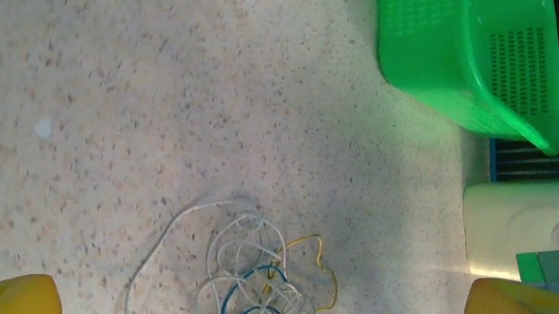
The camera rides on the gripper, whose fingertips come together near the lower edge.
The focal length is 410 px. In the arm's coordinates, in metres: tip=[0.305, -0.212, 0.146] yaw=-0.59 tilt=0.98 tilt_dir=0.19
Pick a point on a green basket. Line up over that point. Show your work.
Green basket: at (467, 43)
Where the gripper would land: (49, 254)
Error right in the picture ≈ 0.259 m
Error up in the picture ≈ 0.148 m
Picture right, in the arm's axes = (cos(yaw), sin(yaw)) = (cos(-0.59), sin(-0.59)) = (0.831, -0.556)
Picture up, in the arm's axes = (-sin(yaw), cos(yaw)) = (0.556, 0.831)
Move = error right · picture right + error up · picture up = 0.259 · (0.831, -0.556) + 0.148 · (0.556, 0.831) = (0.298, -0.021) m
Target = tip + move = (0.305, -0.212) + (0.298, -0.021) = (0.603, -0.233) m
Distance to move = √(0.298² + (-0.021)²) = 0.299 m
Already lined up (within 0.02 m)? 0.299 ≥ 0.02, so no
